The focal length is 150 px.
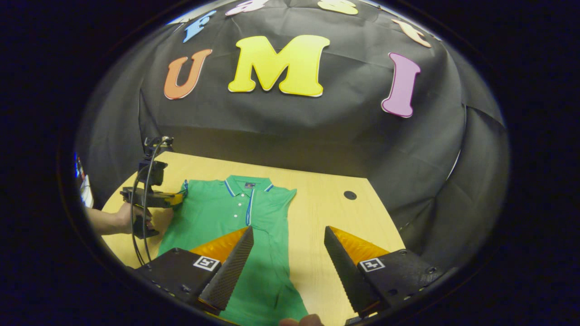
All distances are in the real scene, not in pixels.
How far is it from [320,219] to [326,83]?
49.1 cm

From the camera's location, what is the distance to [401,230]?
2.031 feet

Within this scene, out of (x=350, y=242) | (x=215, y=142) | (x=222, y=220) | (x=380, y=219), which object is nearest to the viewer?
(x=350, y=242)

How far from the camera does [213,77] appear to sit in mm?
413

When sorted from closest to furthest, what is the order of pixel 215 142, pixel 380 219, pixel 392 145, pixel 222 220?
pixel 222 220
pixel 380 219
pixel 392 145
pixel 215 142

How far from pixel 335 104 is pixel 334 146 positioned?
0.18m

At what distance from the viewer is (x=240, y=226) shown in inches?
13.18

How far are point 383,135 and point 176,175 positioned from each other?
855 millimetres

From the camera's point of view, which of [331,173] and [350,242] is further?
[331,173]

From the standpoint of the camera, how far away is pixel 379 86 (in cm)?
36.1

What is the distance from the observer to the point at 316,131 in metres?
0.50

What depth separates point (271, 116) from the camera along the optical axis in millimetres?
483

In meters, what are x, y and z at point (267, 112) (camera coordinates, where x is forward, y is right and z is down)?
(0.478, -0.085, -0.216)

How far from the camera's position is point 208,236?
0.28 metres

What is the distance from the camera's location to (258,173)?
574 millimetres

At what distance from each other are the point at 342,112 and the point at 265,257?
53.2 cm

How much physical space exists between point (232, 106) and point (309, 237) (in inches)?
21.99

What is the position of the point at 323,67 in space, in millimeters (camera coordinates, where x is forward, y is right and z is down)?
(368, 108, -376)

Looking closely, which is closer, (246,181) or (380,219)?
(380,219)

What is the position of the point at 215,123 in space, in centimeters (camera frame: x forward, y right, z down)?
(51.0, -31.0, -20.1)

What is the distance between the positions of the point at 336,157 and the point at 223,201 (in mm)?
458

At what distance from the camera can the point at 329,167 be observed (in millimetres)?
605

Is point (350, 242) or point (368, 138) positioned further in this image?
point (368, 138)
